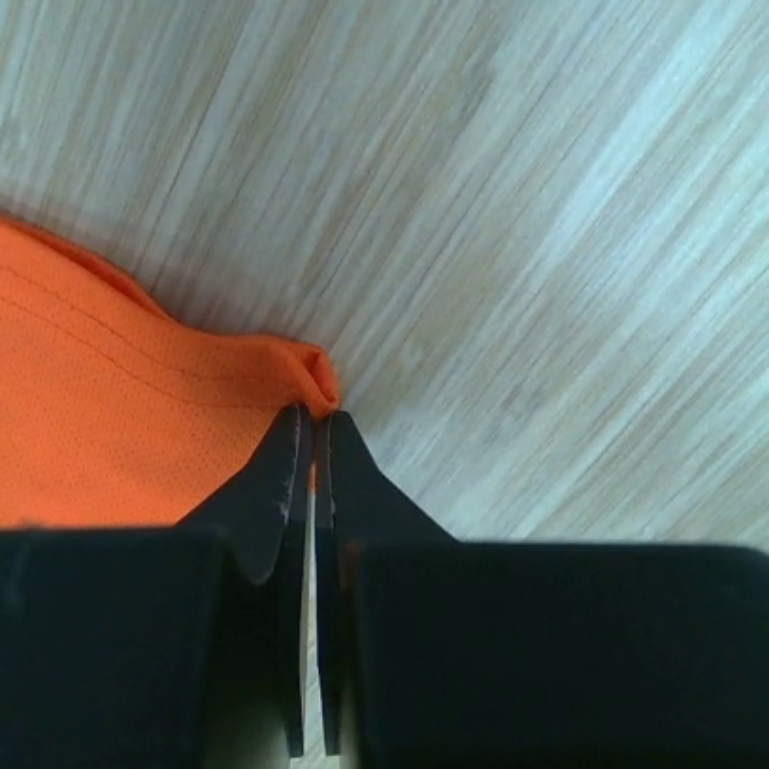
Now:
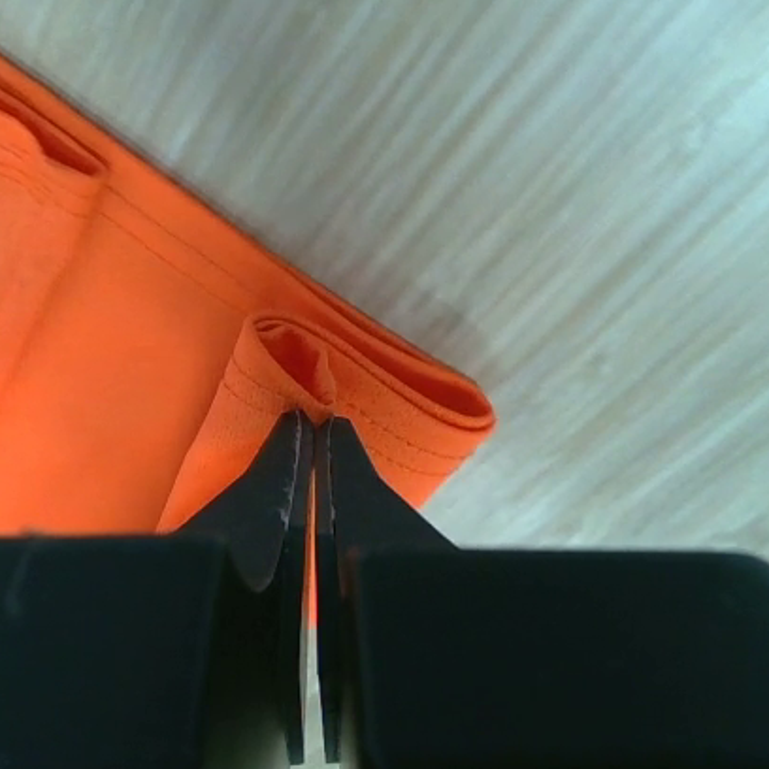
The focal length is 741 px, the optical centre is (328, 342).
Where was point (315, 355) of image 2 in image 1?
moved
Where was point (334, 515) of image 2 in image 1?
on the gripper
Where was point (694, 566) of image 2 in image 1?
on the gripper
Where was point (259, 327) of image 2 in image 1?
moved
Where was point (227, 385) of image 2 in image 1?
moved
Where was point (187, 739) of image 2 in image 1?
on the gripper
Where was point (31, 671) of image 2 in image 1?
on the gripper
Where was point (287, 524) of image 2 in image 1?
on the gripper
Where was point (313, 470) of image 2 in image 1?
on the gripper
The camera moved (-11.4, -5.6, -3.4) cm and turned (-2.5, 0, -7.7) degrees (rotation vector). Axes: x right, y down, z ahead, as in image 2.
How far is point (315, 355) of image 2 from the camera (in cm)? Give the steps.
Match in image 1: it moved, so can't triangulate
Estimated depth ≈ 16.4 cm
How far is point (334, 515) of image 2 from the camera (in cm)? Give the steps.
Match in image 1: it moves with the camera, so can't triangulate
Estimated depth ≈ 9.2 cm
